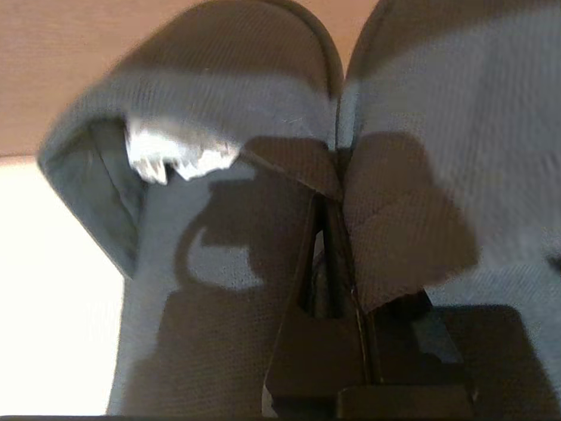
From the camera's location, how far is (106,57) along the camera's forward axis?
283 mm

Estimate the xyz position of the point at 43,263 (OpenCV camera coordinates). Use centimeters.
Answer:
(-15.1, 3.4, 26.0)

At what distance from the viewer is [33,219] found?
263 mm

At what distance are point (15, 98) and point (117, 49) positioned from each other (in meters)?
0.076

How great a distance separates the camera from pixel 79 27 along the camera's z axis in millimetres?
286

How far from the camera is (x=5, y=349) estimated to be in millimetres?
254

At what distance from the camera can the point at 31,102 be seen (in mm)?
278

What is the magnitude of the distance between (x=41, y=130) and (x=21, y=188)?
0.135 feet

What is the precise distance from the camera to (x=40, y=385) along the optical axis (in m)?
0.247

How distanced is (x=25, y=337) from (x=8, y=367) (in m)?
0.020

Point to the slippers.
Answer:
(341,159)

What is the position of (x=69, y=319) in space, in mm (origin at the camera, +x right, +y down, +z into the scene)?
(-132, 69, 253)

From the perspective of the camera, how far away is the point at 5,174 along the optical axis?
0.881ft

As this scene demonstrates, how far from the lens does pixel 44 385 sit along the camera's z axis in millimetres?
246

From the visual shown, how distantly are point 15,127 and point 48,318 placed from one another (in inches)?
5.10
